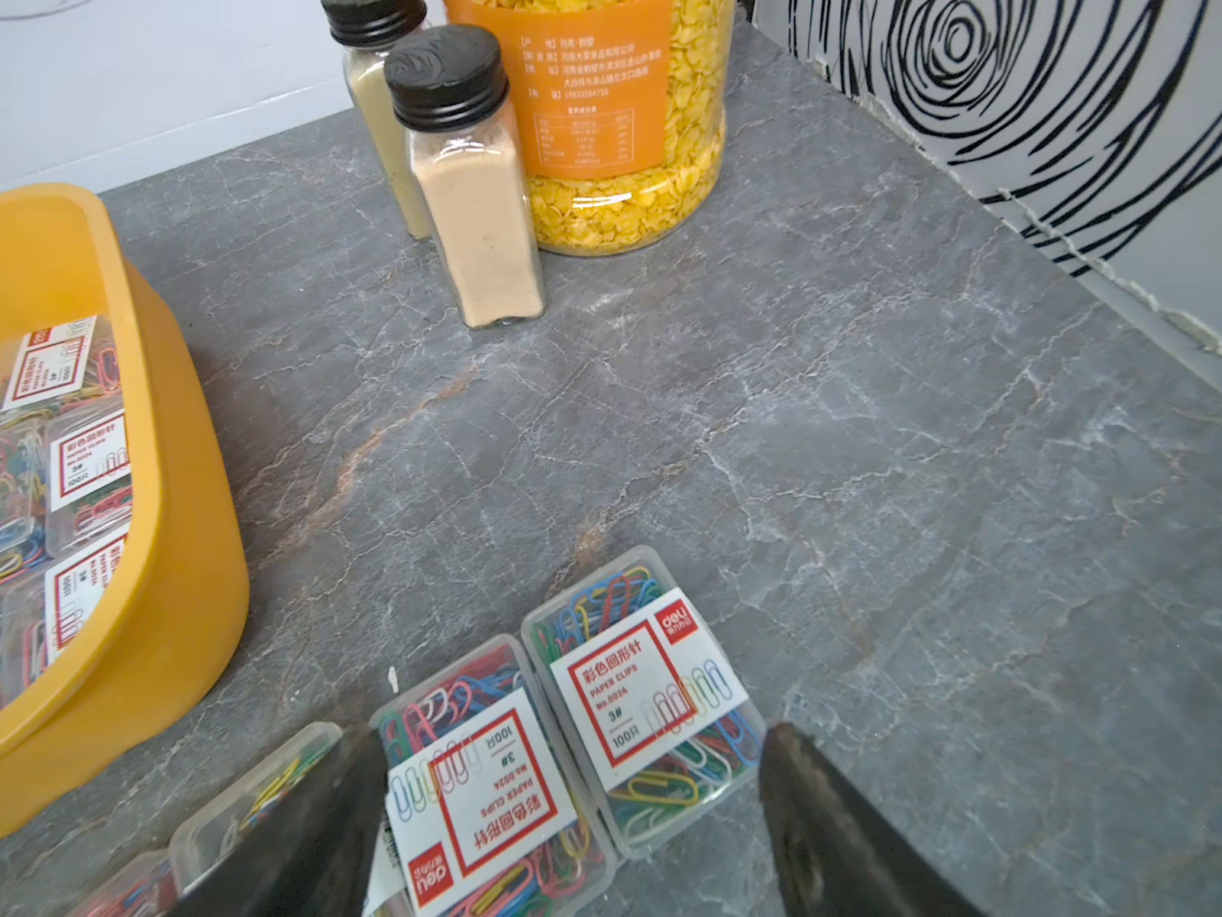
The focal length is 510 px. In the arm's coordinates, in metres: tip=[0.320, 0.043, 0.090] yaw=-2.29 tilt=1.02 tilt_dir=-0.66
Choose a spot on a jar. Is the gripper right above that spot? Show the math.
Jar: at (615, 68)
Where the gripper would land: (596, 767)
Gap right in the picture: about 0.016 m
Gap up in the picture: about 0.216 m
Picture right, in the arm's axes = (cos(yaw), sin(yaw)) = (cos(-2.29), sin(-2.29)) = (-0.659, -0.752)
Picture up, in the arm's axes = (-sin(yaw), cos(yaw)) = (0.752, -0.659)
Move = gap right * picture right + gap up * picture up = 0.016 * (-0.659, -0.752) + 0.216 * (0.752, -0.659) = (0.152, -0.154) m
Goal = tip + move = (0.320, 0.043) + (0.152, -0.154) = (0.472, -0.111) m
Distance to move = sqrt(0.152^2 + (-0.154)^2) = 0.216 m
Lined up (within 0.02 m)? 0.216 >= 0.02, so no
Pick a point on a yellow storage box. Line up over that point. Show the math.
Yellow storage box: at (14, 265)
Where the gripper would land: (596, 767)
Gap right in the picture: about -0.267 m
Gap up in the picture: about 0.189 m
Picture right, in the arm's axes = (cos(yaw), sin(yaw)) = (cos(-2.29), sin(-2.29)) = (-0.659, -0.752)
Picture up, in the arm's axes = (-sin(yaw), cos(yaw)) = (0.752, -0.659)
Move = gap right * picture right + gap up * picture up = -0.267 * (-0.659, -0.752) + 0.189 * (0.752, -0.659) = (0.318, 0.076) m
Goal = tip + move = (0.320, 0.043) + (0.318, 0.076) = (0.638, 0.119) m
Distance to move = sqrt(0.318^2 + 0.076^2) = 0.327 m
Lined up to begin with (within 0.02 m)? 0.327 >= 0.02, so no
